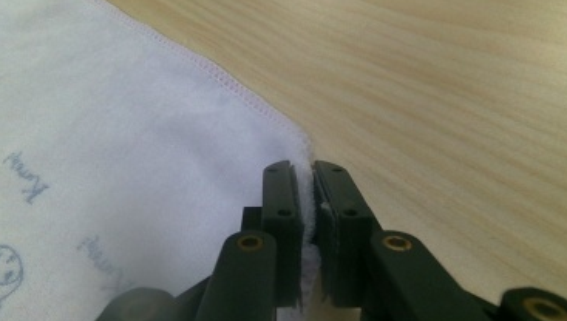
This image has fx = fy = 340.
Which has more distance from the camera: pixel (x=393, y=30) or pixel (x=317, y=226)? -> Pixel (x=393, y=30).
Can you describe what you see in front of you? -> Black gripper fingers are closed around the edge of a pale cloth with blue handwriting on it, lying on a light wood-grain surface.
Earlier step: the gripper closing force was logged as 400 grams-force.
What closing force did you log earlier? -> 400 grams-force
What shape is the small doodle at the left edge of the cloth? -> It is a round smiley face.
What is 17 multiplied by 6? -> 17 multiplied by 6 is 102.
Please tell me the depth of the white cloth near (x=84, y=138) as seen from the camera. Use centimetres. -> 13.8cm.
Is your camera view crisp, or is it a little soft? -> The view is a little soft and grainy, without crisp detail.
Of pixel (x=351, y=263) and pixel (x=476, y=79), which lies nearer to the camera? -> Pixel (x=351, y=263).
